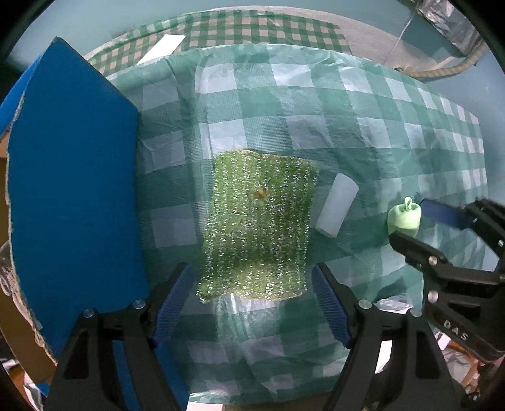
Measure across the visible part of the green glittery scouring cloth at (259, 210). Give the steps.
Real size ≈ 10.8 cm
Edge pixels: (250, 299), (266, 153)
Size in pixels = sqrt((266 - 250)^2 + (299 - 153)^2) = 147 px
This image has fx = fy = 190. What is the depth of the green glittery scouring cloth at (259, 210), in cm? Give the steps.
Distance from the camera = focal length * real size / size in pixels = 190 * 10.8 / 147 = 14.0 cm
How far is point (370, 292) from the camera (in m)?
0.148
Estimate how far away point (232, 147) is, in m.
0.139
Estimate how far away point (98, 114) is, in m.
0.077
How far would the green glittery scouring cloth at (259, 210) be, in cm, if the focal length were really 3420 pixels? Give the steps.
Distance from the camera = focal length * real size / size in pixels = 3420 * 10.8 / 147 = 251.3 cm
